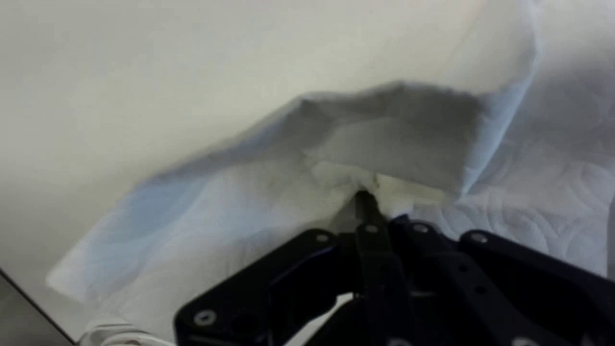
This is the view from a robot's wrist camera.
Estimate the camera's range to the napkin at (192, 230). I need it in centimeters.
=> Estimated at 17.4 cm.
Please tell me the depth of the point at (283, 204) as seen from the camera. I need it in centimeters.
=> Somewhere near 16.8 cm.
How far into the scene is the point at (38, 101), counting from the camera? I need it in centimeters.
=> 16.7 cm.
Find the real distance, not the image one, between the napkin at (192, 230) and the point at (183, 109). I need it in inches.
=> Looks like 2.3 in.
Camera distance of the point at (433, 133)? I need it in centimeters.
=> Roughly 14.8 cm from the viewpoint.
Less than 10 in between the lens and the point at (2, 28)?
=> yes
